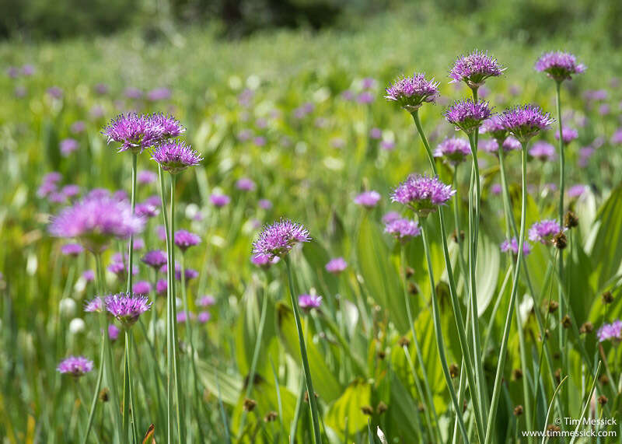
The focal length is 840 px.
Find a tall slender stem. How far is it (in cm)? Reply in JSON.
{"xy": [454, 298], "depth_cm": 53.5}
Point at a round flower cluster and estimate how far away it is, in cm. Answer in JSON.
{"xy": [422, 194], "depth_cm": 54.0}
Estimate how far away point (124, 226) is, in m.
0.42
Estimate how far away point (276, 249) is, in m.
0.54
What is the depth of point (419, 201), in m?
0.55
